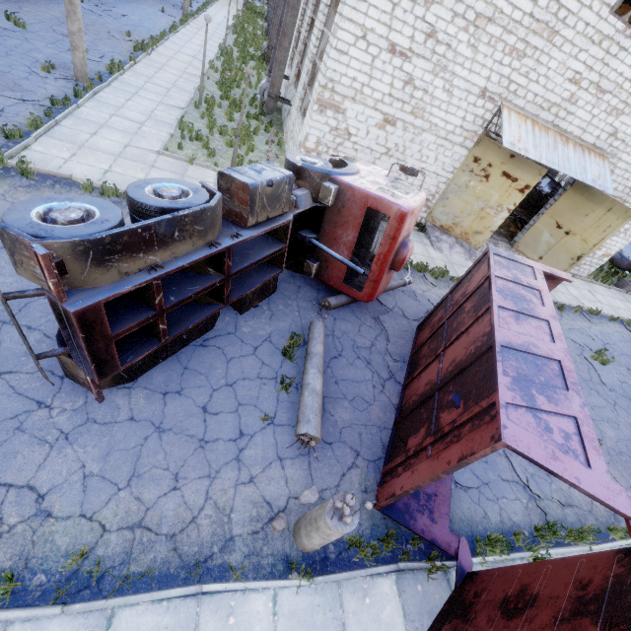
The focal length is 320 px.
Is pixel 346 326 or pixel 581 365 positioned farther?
pixel 581 365

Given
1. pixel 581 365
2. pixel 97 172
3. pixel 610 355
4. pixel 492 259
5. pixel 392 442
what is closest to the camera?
pixel 392 442

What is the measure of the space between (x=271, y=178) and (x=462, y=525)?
24.8 feet

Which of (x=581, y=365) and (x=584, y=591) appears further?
(x=581, y=365)

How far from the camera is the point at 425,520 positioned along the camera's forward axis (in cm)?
572

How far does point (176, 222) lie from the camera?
4668 millimetres

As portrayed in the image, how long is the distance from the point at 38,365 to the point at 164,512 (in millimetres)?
2812

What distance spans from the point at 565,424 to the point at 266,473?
4506 mm

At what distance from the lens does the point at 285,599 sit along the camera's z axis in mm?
4418

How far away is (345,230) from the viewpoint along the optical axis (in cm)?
795

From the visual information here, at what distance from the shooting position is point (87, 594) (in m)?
3.82

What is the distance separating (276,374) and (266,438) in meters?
1.41

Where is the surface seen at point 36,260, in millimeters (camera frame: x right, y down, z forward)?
(-3171, -623, 3592)

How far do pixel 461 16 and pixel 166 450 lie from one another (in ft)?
45.9

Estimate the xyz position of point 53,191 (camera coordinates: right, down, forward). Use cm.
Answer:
(-673, -318, 811)

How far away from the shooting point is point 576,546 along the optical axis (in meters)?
6.45

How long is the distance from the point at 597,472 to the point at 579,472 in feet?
1.09

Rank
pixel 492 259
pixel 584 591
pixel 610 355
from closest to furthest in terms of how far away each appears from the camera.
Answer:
pixel 584 591 < pixel 492 259 < pixel 610 355

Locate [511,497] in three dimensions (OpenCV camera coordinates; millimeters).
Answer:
(4240, 3941, 6836)

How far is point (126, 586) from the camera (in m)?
3.77

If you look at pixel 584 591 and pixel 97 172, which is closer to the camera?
pixel 584 591

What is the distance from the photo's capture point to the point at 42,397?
5008 mm

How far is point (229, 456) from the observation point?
539 centimetres
